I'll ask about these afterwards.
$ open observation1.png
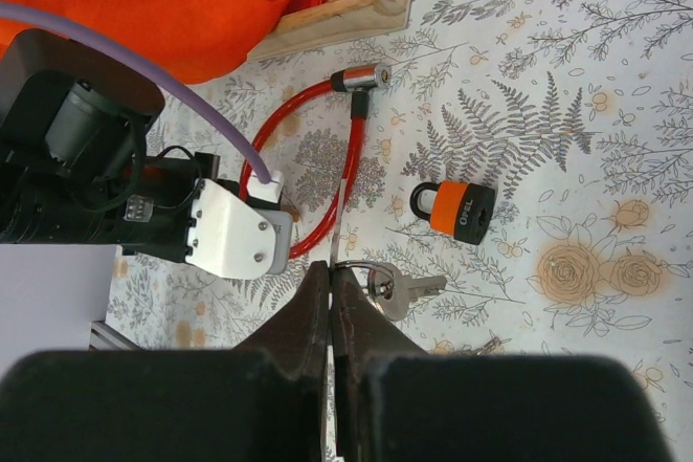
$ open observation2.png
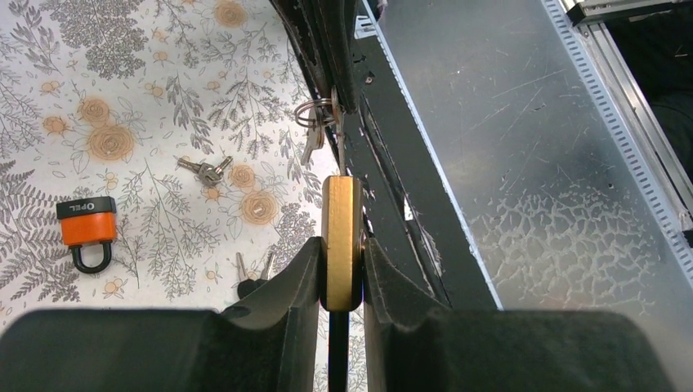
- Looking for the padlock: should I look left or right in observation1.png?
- Right.
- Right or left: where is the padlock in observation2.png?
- Left.
